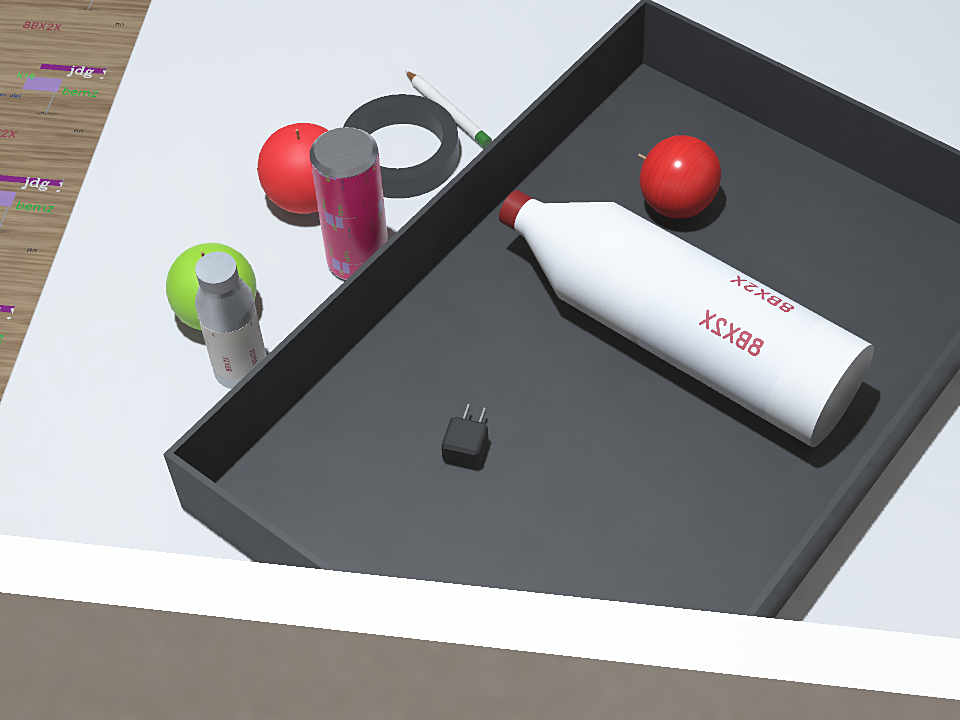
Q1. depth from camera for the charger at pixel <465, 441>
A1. ~3.9 feet

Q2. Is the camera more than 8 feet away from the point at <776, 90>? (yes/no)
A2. no

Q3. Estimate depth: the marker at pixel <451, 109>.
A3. ~4.6 feet

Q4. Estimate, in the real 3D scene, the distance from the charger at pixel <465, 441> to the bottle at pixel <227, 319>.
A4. ~0.7 feet

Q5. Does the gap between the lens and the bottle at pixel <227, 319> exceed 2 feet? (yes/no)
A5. yes

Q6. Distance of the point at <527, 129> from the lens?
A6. ~4.3 feet

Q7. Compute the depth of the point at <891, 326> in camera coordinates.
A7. ~4.1 feet

